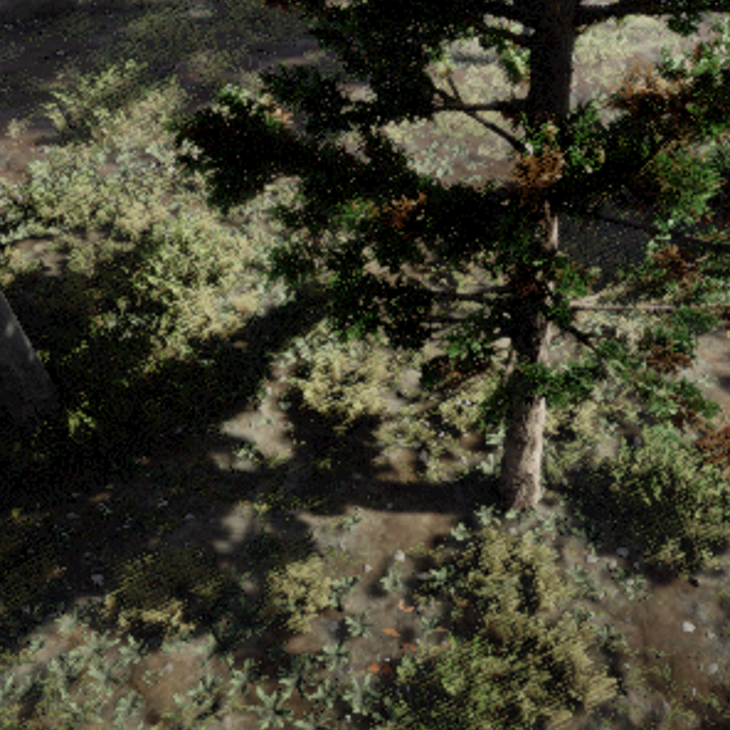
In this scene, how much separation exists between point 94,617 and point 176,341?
11.0 ft

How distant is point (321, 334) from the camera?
31.3 feet

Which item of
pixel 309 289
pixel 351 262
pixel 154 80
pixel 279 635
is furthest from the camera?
pixel 154 80

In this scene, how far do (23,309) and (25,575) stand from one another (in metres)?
4.00

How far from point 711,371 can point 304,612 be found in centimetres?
539

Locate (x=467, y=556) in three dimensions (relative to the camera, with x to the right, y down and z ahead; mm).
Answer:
(967, 1730, 7096)

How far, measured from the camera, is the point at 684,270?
4.50 meters

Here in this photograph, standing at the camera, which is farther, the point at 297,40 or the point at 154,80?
the point at 297,40

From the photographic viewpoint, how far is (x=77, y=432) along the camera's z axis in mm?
8160

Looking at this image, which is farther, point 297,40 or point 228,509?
point 297,40

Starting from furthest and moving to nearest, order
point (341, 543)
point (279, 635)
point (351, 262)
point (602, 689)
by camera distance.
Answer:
point (341, 543) → point (279, 635) → point (602, 689) → point (351, 262)

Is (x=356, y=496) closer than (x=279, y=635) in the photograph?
No

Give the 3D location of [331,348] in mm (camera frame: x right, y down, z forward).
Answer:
(-304, -177, 8951)

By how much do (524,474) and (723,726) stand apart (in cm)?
264

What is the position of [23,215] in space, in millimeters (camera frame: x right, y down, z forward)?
(-4496, -2024, 11496)

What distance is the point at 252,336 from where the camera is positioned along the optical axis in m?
9.51

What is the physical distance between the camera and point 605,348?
5.59 m

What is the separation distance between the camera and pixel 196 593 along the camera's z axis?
22.8ft

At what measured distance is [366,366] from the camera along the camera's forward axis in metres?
9.02

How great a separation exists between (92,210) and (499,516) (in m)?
7.45

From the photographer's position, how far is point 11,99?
14263 millimetres

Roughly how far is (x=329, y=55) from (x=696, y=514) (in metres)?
11.8

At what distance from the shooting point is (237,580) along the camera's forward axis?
714 cm
